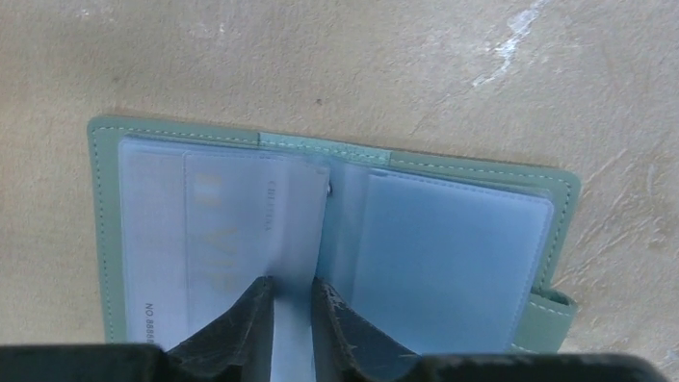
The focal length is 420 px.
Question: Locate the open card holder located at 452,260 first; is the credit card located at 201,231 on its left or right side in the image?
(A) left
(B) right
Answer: A

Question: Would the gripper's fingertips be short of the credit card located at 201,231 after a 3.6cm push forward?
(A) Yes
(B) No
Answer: B

